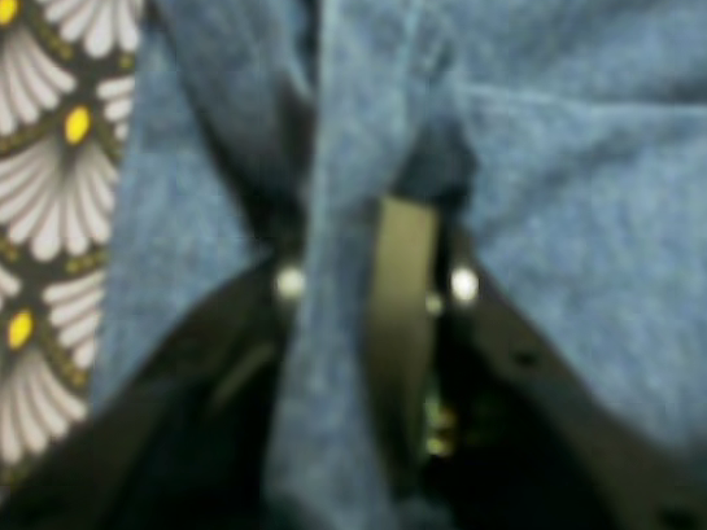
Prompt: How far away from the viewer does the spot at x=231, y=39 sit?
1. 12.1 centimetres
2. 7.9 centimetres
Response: 1. 12.1 centimetres

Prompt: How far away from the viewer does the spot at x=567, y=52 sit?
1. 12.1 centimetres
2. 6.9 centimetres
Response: 1. 12.1 centimetres

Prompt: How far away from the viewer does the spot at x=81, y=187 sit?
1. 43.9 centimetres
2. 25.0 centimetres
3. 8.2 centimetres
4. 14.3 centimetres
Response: 4. 14.3 centimetres

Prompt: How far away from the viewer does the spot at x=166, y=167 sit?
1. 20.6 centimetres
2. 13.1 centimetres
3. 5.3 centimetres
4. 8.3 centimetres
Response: 2. 13.1 centimetres

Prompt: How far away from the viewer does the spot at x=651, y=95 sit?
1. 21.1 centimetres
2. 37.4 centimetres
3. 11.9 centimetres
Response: 3. 11.9 centimetres

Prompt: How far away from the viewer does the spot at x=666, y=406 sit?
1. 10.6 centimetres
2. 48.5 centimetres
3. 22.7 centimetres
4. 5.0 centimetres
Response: 1. 10.6 centimetres

